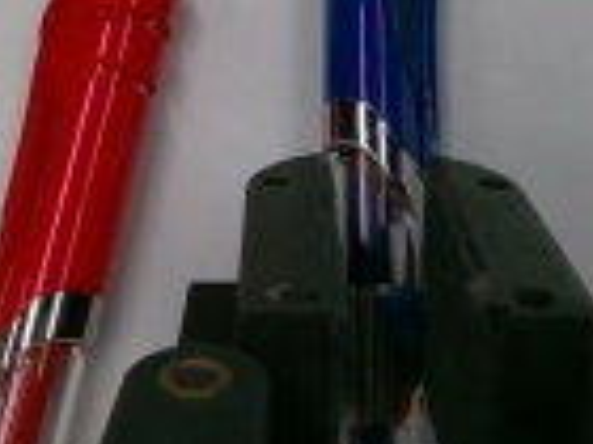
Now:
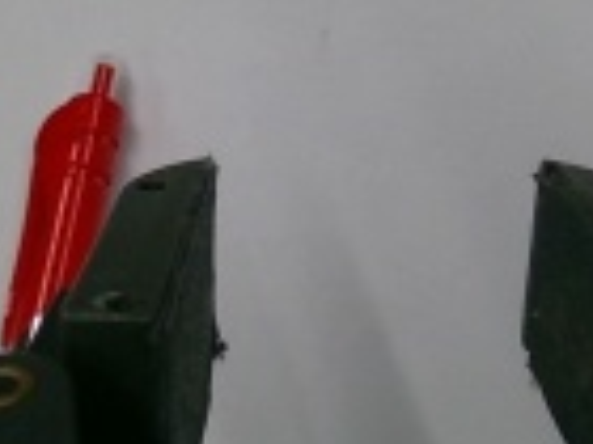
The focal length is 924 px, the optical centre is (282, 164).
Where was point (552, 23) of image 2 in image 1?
out of view
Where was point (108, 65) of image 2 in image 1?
out of view
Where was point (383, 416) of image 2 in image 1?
out of view
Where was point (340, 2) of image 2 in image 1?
out of view
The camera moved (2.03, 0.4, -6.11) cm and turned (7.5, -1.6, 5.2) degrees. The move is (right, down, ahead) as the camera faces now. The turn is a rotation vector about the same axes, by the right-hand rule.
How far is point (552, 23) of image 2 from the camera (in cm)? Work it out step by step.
Same point in image 1: out of view, so can't triangulate
Depth ≈ 19.3 cm
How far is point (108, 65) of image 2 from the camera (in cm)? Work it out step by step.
Same point in image 1: out of view, so can't triangulate
Depth ≈ 18.6 cm
